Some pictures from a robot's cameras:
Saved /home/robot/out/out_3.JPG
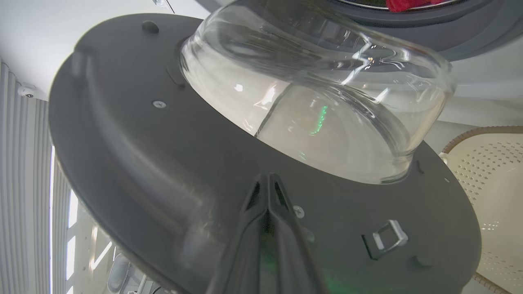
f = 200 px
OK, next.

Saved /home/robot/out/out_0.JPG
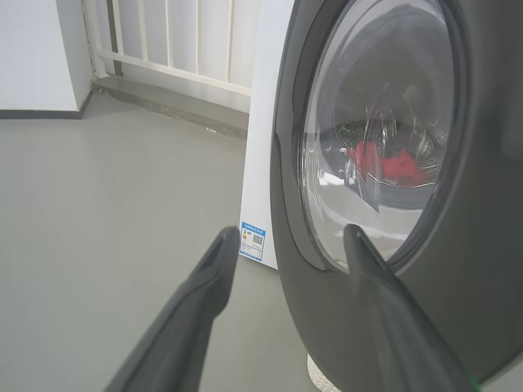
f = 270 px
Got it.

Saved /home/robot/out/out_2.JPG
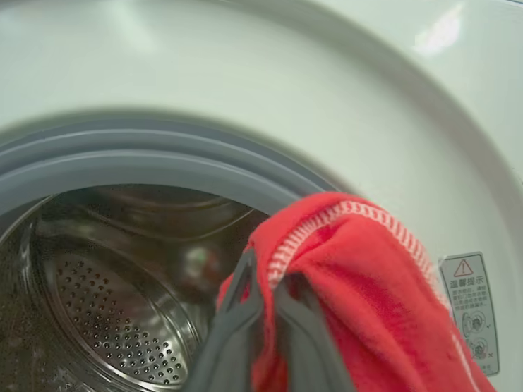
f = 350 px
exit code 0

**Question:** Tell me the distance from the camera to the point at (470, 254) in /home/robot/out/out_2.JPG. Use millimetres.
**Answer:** The point at (470, 254) in /home/robot/out/out_2.JPG sits about 176 millimeters away.

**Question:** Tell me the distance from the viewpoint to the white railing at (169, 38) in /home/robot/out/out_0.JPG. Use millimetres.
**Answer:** Around 1142 millimeters.

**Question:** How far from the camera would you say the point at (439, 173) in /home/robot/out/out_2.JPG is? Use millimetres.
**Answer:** That's 167 millimeters.

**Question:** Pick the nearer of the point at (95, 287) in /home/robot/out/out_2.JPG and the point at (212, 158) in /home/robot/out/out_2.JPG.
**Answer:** Should be the point at (212, 158) in /home/robot/out/out_2.JPG.

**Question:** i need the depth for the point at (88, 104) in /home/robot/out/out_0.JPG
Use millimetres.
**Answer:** 1426 millimeters, roughly.

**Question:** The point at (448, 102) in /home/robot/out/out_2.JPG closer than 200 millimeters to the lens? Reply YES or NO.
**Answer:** YES

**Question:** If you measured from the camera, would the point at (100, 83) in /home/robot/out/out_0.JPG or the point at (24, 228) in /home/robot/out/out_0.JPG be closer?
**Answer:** The point at (24, 228) in /home/robot/out/out_0.JPG.

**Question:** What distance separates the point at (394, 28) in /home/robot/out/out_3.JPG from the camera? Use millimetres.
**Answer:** Estimated at 314 millimeters.

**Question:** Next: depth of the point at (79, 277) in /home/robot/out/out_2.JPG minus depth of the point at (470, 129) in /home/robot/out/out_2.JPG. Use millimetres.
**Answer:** 274 millimeters more distance.

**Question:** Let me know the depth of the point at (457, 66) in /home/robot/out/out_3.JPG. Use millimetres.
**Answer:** Somewhere near 282 millimeters.

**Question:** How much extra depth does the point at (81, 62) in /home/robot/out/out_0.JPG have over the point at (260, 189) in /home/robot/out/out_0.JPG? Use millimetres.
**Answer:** The point at (81, 62) in /home/robot/out/out_0.JPG is farther by 603 millimeters.

